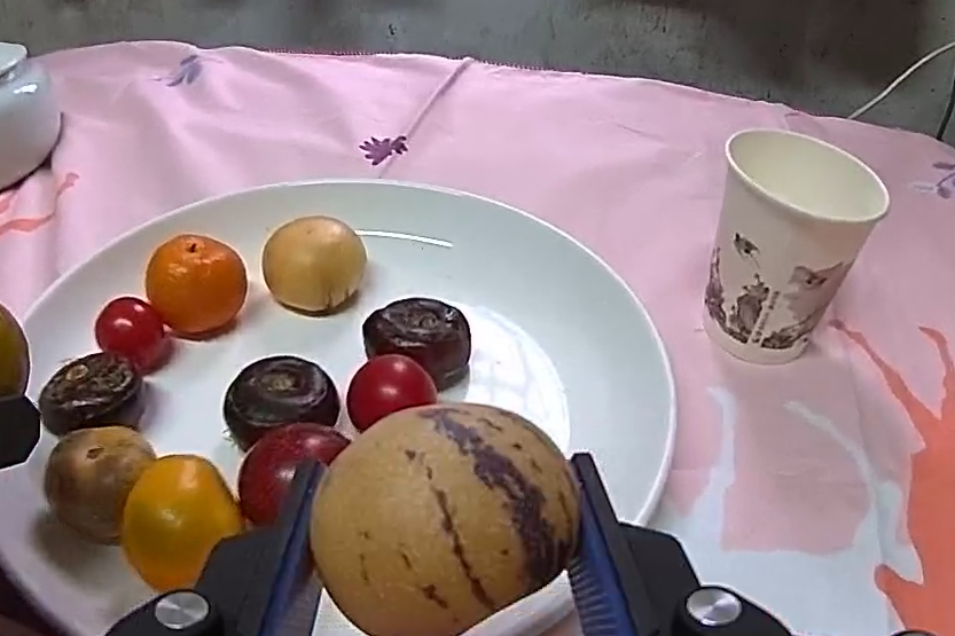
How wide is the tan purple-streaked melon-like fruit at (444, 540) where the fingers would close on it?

around 0.039 metres

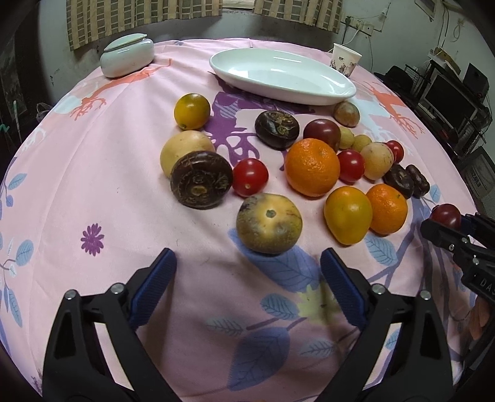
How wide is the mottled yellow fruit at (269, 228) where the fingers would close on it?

around 0.040 metres

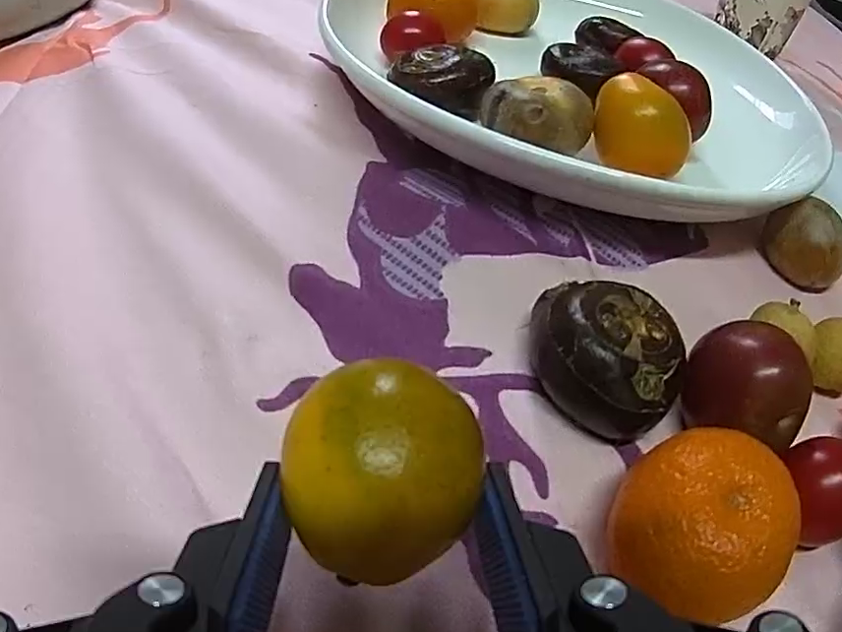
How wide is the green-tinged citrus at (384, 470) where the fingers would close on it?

around 0.036 metres

